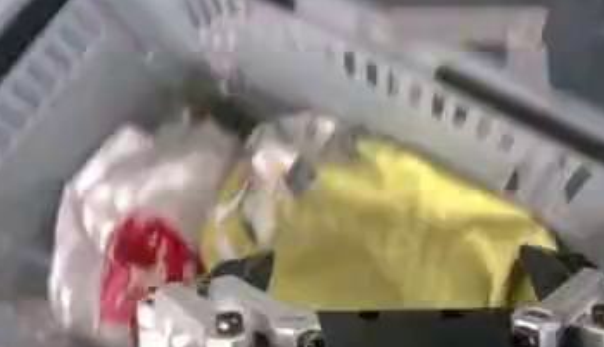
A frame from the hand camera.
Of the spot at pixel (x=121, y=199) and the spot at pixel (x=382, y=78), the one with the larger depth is the spot at pixel (x=121, y=199).
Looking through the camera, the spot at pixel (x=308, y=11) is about 14.1 in away.
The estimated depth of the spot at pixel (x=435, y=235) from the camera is 16.3 in.
